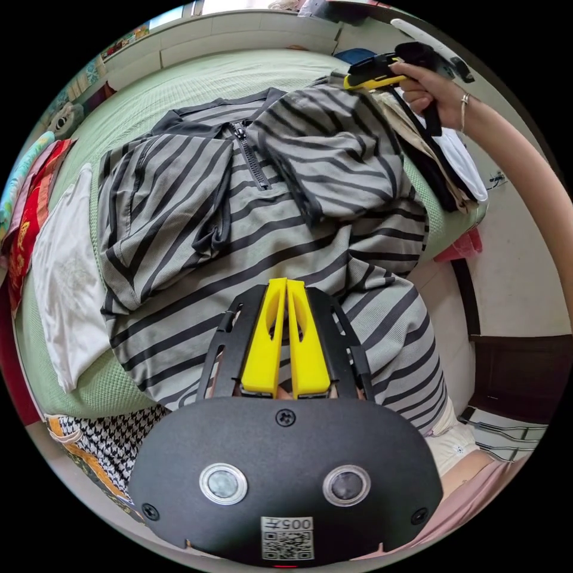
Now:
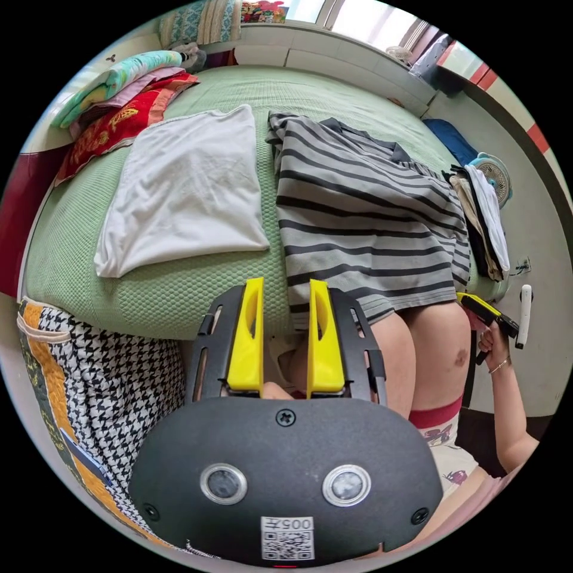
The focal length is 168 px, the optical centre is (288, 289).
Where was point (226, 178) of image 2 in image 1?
[76, 281]
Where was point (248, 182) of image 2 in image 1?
[88, 276]
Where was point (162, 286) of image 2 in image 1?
[96, 386]
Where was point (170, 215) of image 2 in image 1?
[70, 330]
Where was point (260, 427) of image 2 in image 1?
on the gripper
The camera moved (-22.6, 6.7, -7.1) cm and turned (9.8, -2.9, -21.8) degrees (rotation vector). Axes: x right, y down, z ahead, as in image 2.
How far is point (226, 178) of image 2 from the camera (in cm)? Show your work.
Match in image 1: (76, 281)
Lens distortion: too large to triangulate
Depth by eye: about 23.8 cm
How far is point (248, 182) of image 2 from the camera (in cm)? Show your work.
Match in image 1: (88, 276)
Lens distortion: too large to triangulate
Depth by eye: about 24.6 cm
